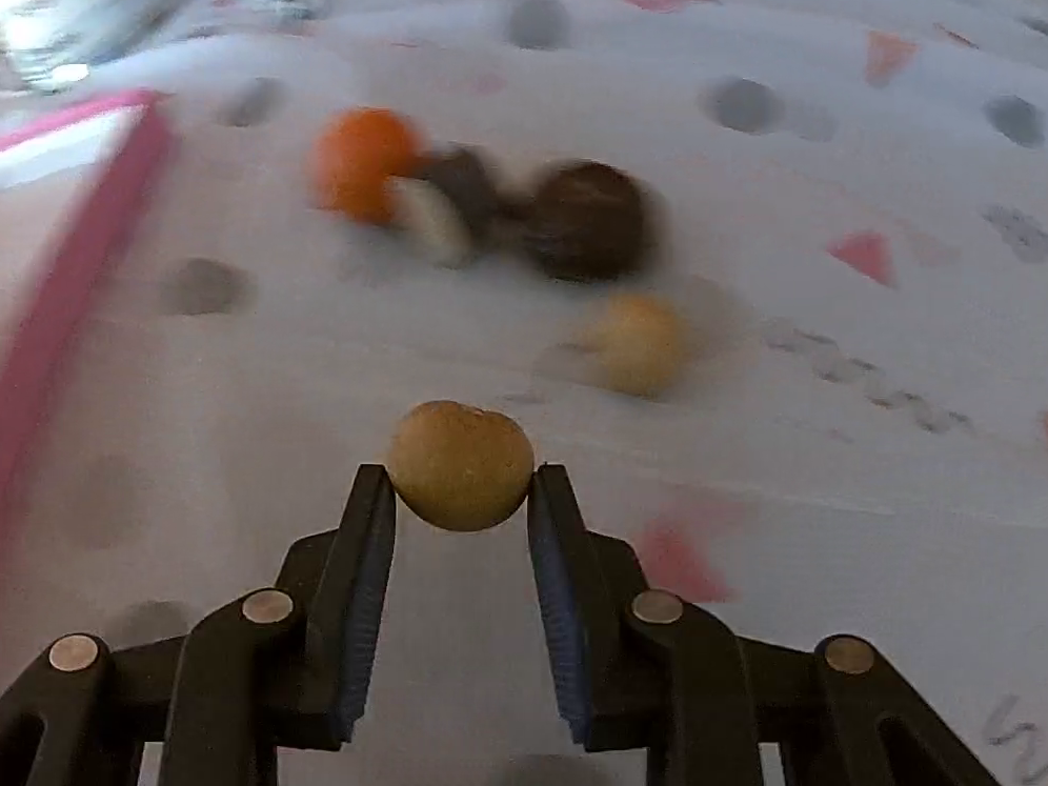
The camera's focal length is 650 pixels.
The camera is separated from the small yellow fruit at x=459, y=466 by 11 centimetres.
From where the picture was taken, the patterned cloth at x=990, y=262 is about 17 centimetres away.
